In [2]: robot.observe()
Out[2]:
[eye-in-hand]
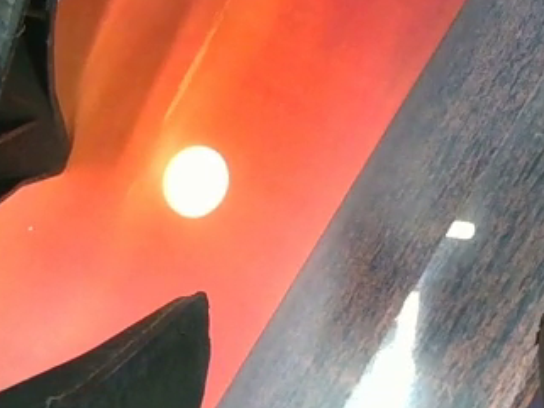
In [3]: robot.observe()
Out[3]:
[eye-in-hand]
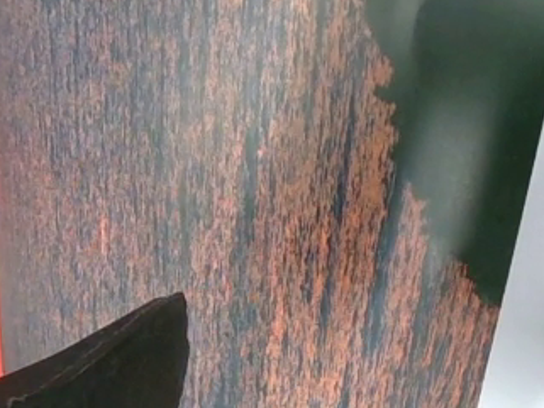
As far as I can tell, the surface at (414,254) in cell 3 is 15.5 centimetres from the camera.
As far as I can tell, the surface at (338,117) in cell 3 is 15.2 centimetres from the camera.
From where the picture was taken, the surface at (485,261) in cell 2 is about 25.0 centimetres away.
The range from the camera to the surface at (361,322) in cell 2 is 26.2 centimetres.
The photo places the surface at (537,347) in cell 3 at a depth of 14.8 centimetres.
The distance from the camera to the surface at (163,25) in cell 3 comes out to 16.2 centimetres.
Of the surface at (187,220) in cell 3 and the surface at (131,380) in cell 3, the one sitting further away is the surface at (187,220) in cell 3.
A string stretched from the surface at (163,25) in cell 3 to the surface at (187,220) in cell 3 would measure 4.3 centimetres.
